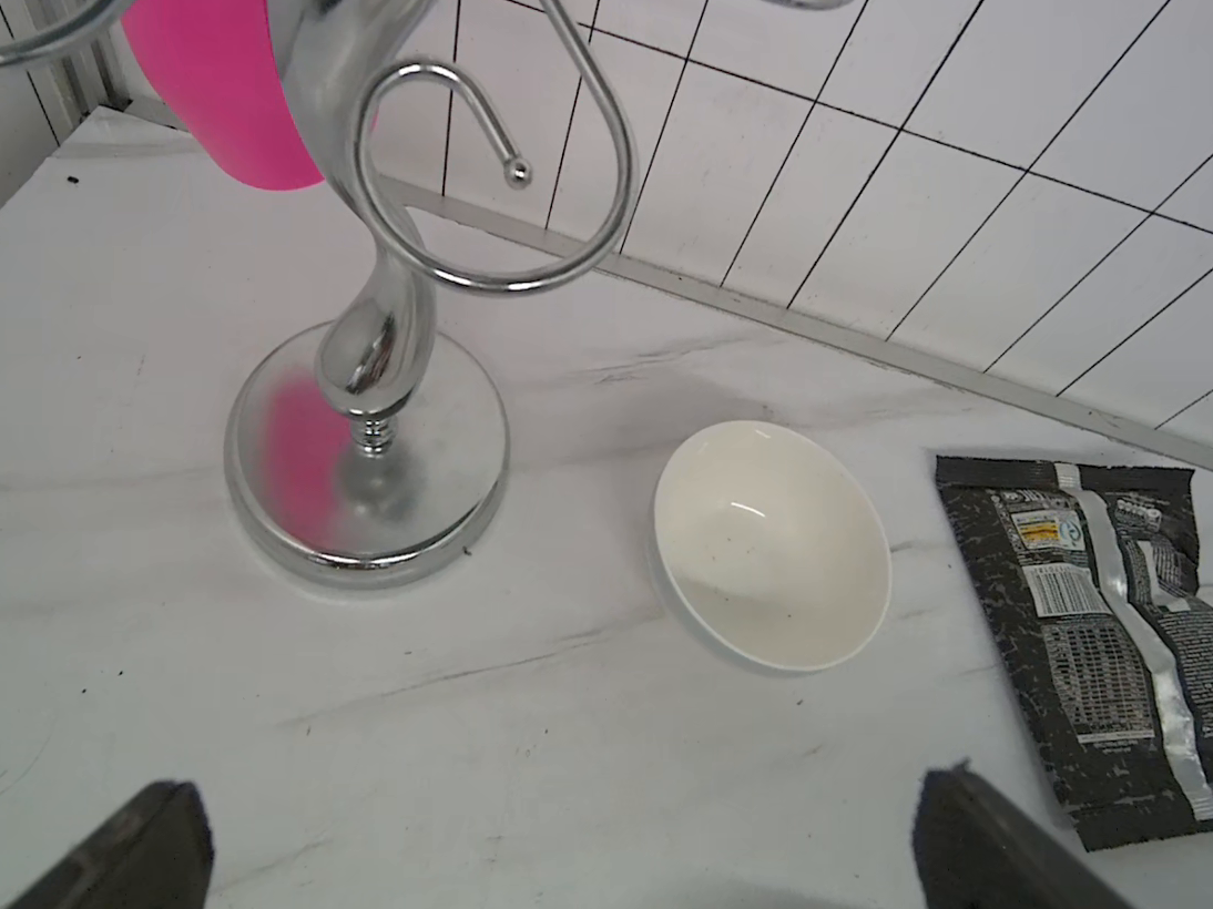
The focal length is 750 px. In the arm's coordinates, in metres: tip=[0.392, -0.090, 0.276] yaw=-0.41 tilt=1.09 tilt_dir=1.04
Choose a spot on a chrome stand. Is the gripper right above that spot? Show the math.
Chrome stand: pixel (360, 453)
Where the gripper would land: (408, 896)
Error right in the image ≈ -0.043 m
Error up in the image ≈ 0.181 m
Image right, in the arm's axes = (cos(yaw), sin(yaw)) = (cos(-0.41), sin(-0.41)) = (0.917, -0.399)
Image up, in the arm's axes = (-sin(yaw), cos(yaw)) = (0.399, 0.917)
Move = error right × image right + error up × image up = -0.043 × (0.917, -0.399) + 0.181 × (0.399, 0.917) = (0.033, 0.183) m
New position = tip + move = (0.392, -0.090) + (0.033, 0.183) = (0.425, 0.093) m
Length of the move = √(0.033² + 0.183²) = 0.186 m
Lined up (within 0.02 m)? 0.186 ≥ 0.02, so no
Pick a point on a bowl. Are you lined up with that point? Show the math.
Bowl: pixel (771, 545)
Where the gripper would land: (408, 896)
Error right in the image ≈ 0.177 m
Error up in the image ≈ 0.148 m
Image right, in the arm's axes = (cos(yaw), sin(yaw)) = (cos(-0.41), sin(-0.41)) = (0.917, -0.399)
Image up, in the arm's axes = (-sin(yaw), cos(yaw)) = (0.399, 0.917)
Move = error right × image right + error up × image up = 0.177 × (0.917, -0.399) + 0.148 × (0.399, 0.917) = (0.221, 0.065) m
New position = tip + move = (0.392, -0.090) + (0.221, 0.065) = (0.613, -0.025) m
Length of the move = √(0.221² + 0.065²) = 0.230 m
Lined up (within 0.02 m)? 0.230 ≥ 0.02, so no
